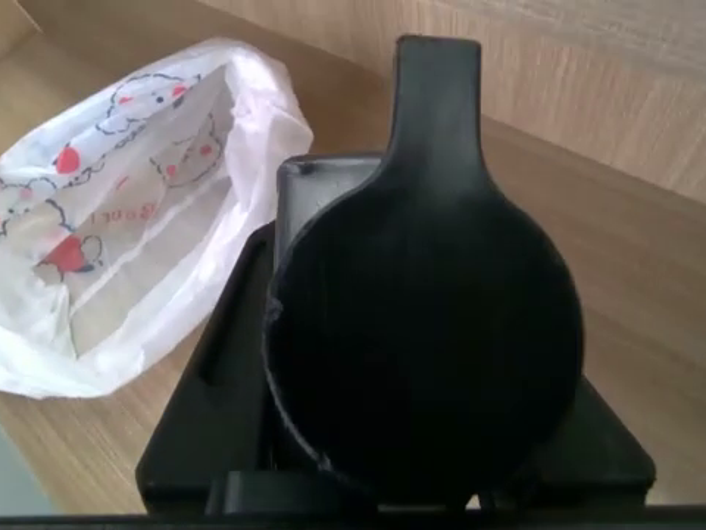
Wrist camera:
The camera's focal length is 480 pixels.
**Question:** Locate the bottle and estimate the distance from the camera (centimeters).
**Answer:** No bottle in this image

